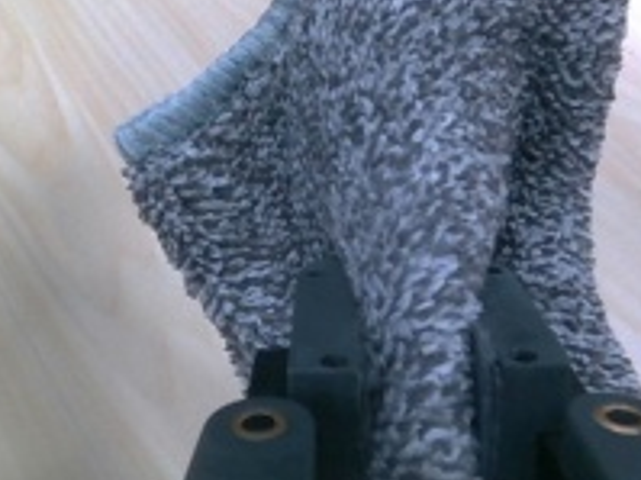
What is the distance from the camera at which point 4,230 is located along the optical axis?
27.2cm

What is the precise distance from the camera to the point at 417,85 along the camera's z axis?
0.296ft

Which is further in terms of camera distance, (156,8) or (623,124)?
(156,8)

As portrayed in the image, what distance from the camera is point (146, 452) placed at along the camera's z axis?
21.5 centimetres

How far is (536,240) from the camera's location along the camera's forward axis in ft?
0.367

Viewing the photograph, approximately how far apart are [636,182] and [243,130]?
0.169 meters

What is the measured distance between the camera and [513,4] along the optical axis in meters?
0.091

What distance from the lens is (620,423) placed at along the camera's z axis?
0.070 meters

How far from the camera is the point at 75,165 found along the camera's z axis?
28.3 centimetres

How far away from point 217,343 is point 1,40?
7.83 inches

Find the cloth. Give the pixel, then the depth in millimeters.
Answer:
[430,175], 87 millimeters

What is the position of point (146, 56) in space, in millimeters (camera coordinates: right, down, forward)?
(-76, -80, 311)

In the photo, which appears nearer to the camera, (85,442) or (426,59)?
(426,59)

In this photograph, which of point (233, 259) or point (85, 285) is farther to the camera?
point (85, 285)

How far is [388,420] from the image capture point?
82 mm

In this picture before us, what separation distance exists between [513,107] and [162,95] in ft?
0.744

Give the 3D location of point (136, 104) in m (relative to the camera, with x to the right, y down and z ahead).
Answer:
(-0.076, -0.056, 0.296)
